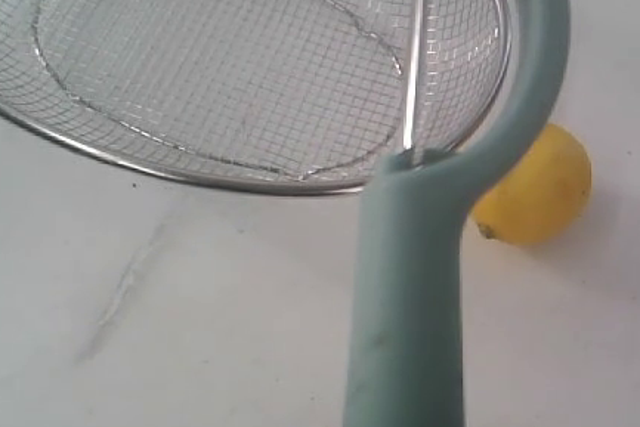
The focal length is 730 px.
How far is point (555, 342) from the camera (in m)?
0.370
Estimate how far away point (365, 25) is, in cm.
43.0
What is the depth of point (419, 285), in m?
0.124
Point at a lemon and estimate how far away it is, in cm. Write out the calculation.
Location: (543, 194)
Endpoints: (500, 239), (582, 148)
Span in the image = sqrt((582 - 500)^2 + (239 - 148)^2) = 122 px
True span: about 5.8 cm
Depth = focal length * true span / span in the image = 730 * 5.8 / 122 = 34.7 cm
